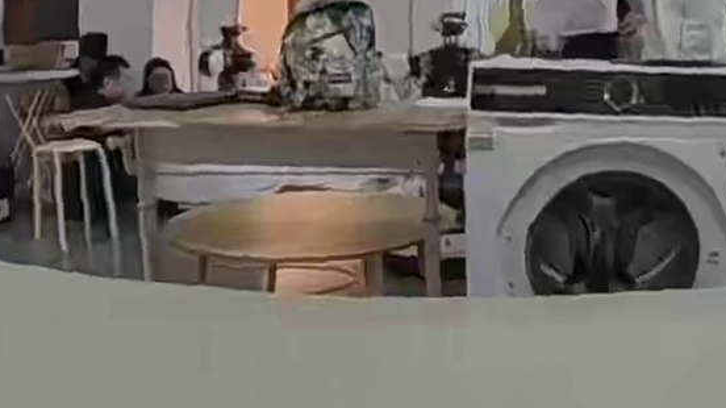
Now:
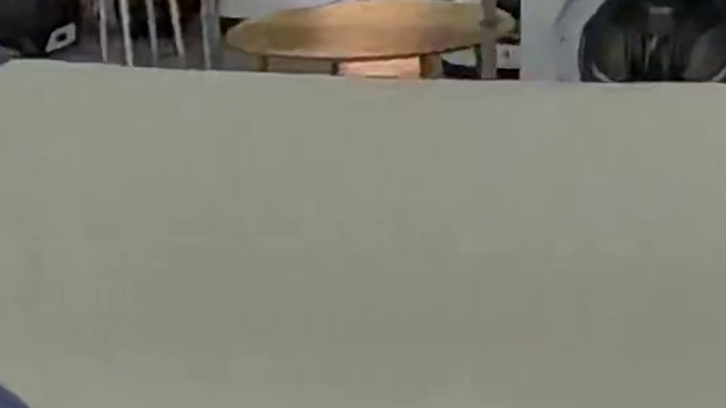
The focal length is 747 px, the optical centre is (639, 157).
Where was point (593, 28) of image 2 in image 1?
[539, 226]
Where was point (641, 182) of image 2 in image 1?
out of view
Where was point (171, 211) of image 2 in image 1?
out of view
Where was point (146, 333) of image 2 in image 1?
out of view
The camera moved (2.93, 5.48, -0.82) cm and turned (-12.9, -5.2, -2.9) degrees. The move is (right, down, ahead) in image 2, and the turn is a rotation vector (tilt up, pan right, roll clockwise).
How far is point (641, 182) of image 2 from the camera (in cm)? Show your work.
Match in image 1: out of view, so can't triangulate
Depth by eye ≈ 67.9 cm
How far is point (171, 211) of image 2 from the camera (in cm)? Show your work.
Match in image 1: out of view, so can't triangulate
Depth by eye ≈ 55.0 cm
